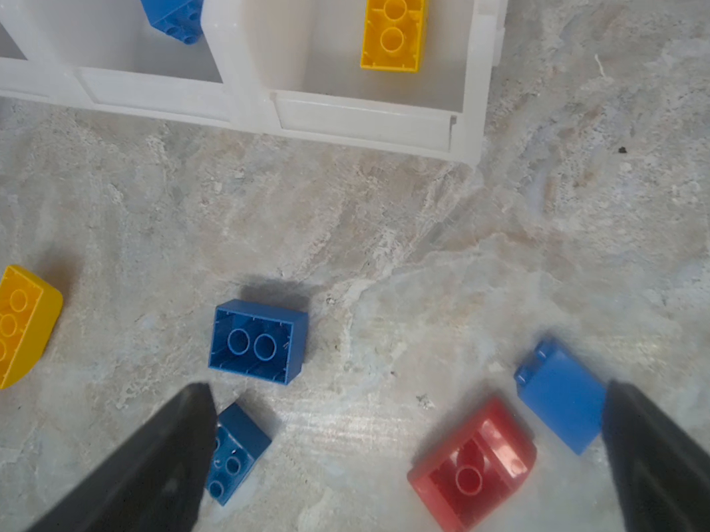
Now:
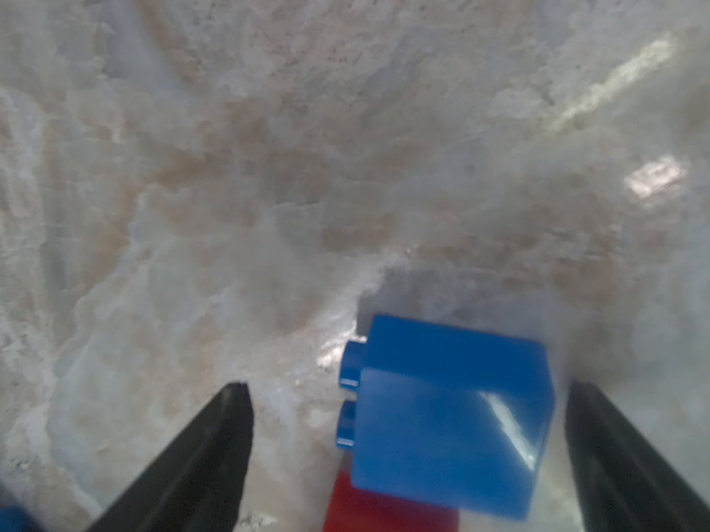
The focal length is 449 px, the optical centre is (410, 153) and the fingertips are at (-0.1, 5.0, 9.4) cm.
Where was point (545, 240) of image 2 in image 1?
[637, 351]
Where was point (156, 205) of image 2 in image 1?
[498, 240]
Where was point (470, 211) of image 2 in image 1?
[615, 322]
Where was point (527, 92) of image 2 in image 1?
[658, 295]
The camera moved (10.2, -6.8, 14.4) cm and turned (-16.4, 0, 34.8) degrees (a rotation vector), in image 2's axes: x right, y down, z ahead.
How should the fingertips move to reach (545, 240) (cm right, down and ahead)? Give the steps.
In image 1: (637, 351)
Lens distortion: small, but non-square pixels can throw off triangulation
Estimated depth ≈ 9.2 cm
Right of the camera = (x - centre x) * depth / focal length = (545 - 410) * 9.2 / 449 = 2.8 cm
Down from the camera = (y - centre y) * depth / focal length = (240 - 153) * 9.2 / 449 = 1.8 cm
Offset = (right, down, depth) - fingertips = (2.8, 1.8, 9.2) - (-0.1, 5.0, 9.4) = (2.9, -3.2, -0.2) cm
Is that point where the fingertips would close? no
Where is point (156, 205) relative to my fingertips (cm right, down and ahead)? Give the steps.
In image 1: (498, 240)
Lens distortion: small
Without the rotation = (498, 240) rotated by (16.4, 0, -34.8) degrees = (494, 52)
Parallax in x = 494 - 156 = 338 px
Pixels from centre = 494 - 410 = 84 px
Depth = (focal length * move right - pixels from centre * move ahead) / parallax = (449 * 10.2 - 84 * 14.4) / 338 = (4579.8 - 1209.6) / 338 = 3370.2 / 338 = 10.0 cm
Right of the camera = (x - centre x) * depth / focal length = (156 - 410) * 10.0 / 449 = -5.7 cm
Down from the camera = (y - centre y) * depth / focal length = (205 - 153) * 10.0 / 449 = 1.2 cm
Offset = (right, down, depth) - fingertips = (-5.7, 1.2, 10.0) - (-0.1, 5.0, 9.4) = (-5.6, -3.8, 0.6) cm
Is that point where the fingertips would close? no
